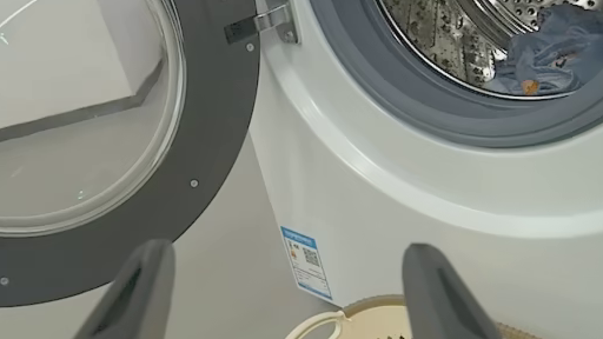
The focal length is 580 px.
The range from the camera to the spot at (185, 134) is 0.53 meters.
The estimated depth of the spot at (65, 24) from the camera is 0.44 meters.
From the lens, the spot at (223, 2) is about 0.51 meters away.
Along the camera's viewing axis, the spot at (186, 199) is 0.56 meters out.
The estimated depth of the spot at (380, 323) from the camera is 0.58 meters.
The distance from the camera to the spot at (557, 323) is 0.50 meters.
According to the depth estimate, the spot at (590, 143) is 0.42 meters from the camera.
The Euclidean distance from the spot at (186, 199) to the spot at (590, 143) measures 0.35 meters.
